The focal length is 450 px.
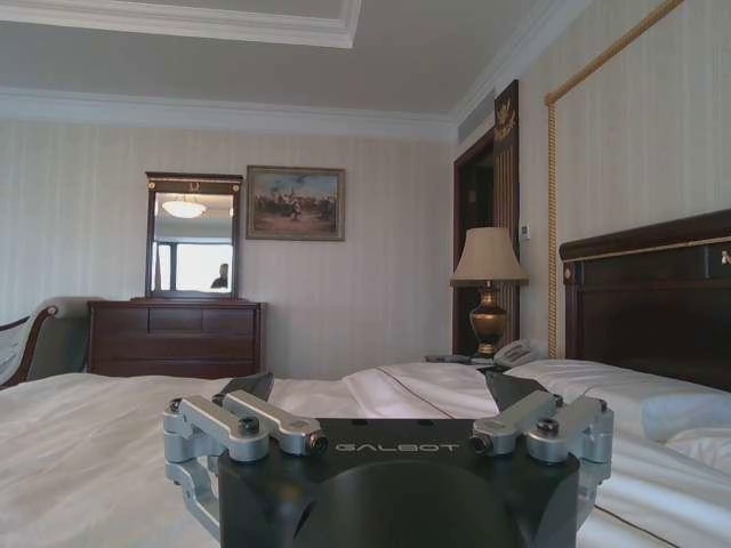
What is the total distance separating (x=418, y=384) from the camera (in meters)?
1.182

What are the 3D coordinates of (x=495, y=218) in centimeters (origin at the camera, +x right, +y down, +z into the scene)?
(88.0, -38.9, 292.6)

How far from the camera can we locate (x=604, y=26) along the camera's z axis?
1919 mm

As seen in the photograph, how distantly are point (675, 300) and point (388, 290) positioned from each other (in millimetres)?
2381

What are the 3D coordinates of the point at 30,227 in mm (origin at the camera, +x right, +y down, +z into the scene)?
(-2504, -382, 3363)

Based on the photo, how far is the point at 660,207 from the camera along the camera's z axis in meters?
1.585

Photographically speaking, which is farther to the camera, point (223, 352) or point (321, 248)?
point (321, 248)

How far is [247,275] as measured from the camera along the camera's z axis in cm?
356.9

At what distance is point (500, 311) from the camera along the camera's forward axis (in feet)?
8.048

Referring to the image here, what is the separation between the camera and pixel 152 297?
133.73 inches

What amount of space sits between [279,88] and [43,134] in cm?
185.7

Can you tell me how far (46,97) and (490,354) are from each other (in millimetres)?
3643

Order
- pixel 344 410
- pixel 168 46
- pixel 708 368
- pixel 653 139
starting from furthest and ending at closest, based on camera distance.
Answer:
1. pixel 168 46
2. pixel 653 139
3. pixel 708 368
4. pixel 344 410

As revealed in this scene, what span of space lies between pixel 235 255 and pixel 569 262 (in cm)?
246.2

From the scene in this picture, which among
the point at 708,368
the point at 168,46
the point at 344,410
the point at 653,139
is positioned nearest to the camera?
the point at 344,410

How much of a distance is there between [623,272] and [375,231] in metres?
2.225

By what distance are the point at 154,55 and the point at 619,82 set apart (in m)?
2.664

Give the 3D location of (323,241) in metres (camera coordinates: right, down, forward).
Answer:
(-0.299, -0.298, 3.657)

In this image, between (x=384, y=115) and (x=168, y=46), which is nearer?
(x=168, y=46)

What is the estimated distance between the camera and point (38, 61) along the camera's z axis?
114.53 inches

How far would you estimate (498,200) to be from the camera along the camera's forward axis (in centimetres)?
287.3

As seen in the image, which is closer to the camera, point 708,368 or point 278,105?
point 708,368

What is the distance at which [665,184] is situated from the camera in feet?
5.156
